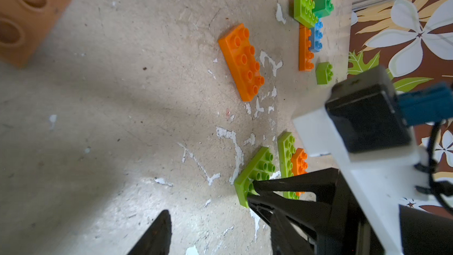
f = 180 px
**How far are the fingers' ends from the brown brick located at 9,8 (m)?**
around 0.121 metres

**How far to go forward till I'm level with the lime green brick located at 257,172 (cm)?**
around 8.8 centimetres

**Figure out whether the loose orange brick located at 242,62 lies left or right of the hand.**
right

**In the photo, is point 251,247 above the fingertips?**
nope

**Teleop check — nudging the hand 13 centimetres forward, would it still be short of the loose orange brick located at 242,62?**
nope

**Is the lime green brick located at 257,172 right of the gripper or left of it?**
right

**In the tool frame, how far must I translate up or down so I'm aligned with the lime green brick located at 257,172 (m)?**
0.050 metres down

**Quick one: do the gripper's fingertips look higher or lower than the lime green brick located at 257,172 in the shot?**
lower

